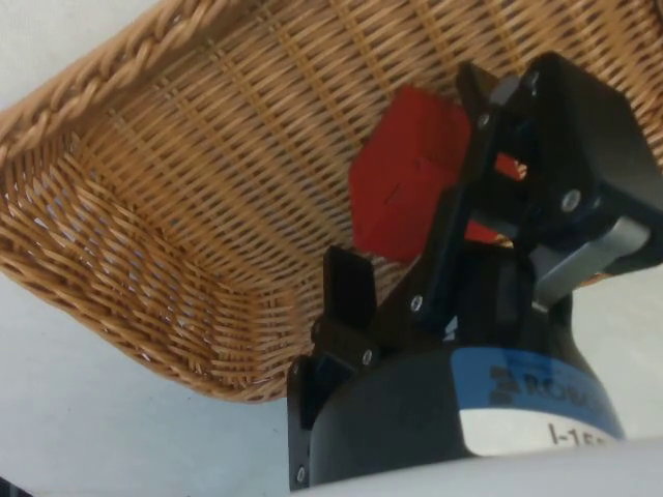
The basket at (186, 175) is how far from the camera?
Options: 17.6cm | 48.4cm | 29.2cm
29.2cm
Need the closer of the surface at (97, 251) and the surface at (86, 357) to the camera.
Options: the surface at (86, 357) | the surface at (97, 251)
the surface at (97, 251)
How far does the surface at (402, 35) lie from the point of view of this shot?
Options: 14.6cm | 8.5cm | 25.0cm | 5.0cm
25.0cm
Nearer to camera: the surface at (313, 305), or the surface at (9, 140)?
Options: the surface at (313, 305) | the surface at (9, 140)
the surface at (9, 140)
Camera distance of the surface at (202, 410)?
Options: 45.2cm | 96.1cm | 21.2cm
45.2cm
